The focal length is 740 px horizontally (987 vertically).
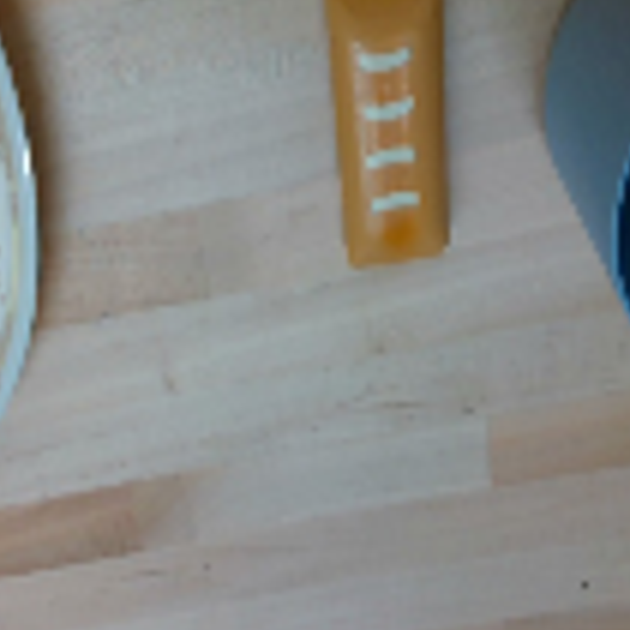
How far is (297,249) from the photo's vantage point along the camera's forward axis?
34.2cm

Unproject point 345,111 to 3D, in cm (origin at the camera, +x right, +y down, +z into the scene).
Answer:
(1.2, -6.2, 30.0)

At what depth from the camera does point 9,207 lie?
326 mm

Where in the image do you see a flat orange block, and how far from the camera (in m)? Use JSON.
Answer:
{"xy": [387, 105], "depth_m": 0.296}

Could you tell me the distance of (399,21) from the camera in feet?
0.940

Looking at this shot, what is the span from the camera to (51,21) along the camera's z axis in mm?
309

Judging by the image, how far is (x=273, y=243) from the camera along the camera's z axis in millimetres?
341

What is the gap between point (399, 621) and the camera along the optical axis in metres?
0.419

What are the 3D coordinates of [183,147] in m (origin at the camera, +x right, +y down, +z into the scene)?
(-0.057, -0.055, 0.326)

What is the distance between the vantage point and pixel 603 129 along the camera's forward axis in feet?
0.828

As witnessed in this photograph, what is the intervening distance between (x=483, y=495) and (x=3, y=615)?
27.1 cm

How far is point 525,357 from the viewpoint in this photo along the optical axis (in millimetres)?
361

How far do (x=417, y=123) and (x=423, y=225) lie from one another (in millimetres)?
33

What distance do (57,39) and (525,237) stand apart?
213mm

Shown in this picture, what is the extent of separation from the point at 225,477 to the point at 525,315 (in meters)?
0.164
